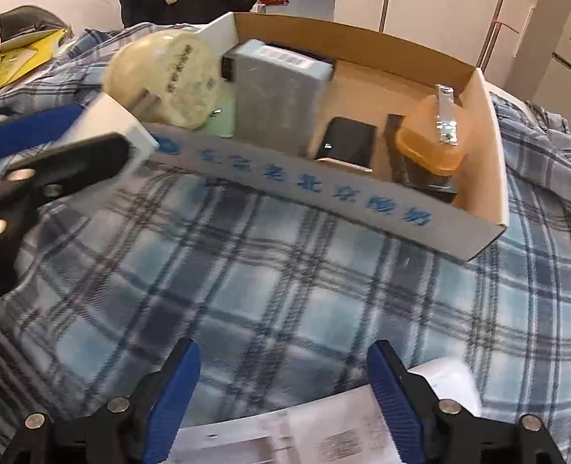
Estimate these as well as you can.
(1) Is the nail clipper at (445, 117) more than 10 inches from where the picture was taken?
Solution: no
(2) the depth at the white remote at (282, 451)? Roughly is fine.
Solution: The depth is 4 inches.
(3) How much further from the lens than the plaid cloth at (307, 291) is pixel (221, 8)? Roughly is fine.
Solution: 37 inches farther.
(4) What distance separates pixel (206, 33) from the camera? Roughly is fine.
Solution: Looks like 9 inches.
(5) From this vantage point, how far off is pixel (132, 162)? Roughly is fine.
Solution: Maybe 5 inches.
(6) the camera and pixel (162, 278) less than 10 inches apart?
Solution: yes
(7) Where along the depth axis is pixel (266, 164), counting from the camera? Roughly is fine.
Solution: Approximately 6 inches.
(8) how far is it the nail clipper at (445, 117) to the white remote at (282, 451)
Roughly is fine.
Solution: Around 7 inches, point to point.
